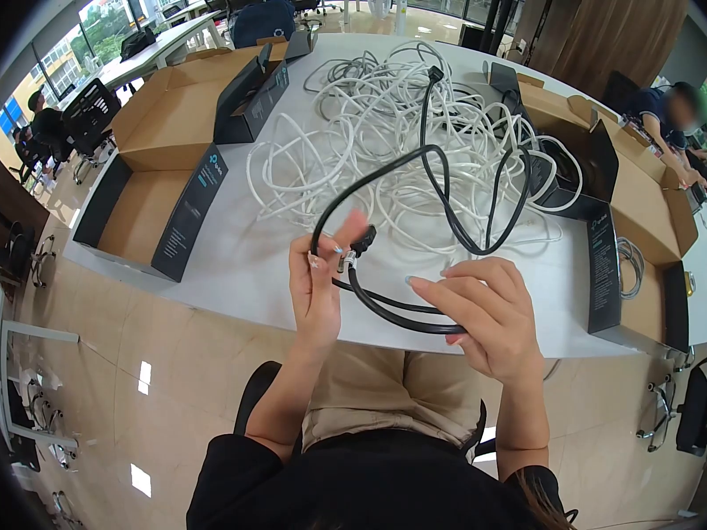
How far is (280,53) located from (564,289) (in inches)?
29.93

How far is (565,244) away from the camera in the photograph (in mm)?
376

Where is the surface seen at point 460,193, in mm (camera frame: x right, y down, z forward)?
(176, -119, 414)

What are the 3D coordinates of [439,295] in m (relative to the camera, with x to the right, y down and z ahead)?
(0.054, 0.019, 0.164)

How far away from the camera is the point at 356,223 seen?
39.1cm

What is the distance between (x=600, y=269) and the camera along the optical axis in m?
0.318

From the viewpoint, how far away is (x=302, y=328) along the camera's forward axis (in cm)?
25.3

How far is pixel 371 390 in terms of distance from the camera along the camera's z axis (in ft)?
1.538

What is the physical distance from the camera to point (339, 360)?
522 millimetres

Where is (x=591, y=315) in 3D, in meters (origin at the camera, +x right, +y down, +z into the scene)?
(0.398, 0.087, 0.318)

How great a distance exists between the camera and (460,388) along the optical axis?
48.2 centimetres

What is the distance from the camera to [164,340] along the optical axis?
1147 mm

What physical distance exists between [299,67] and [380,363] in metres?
0.797

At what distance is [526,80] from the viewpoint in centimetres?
56.8
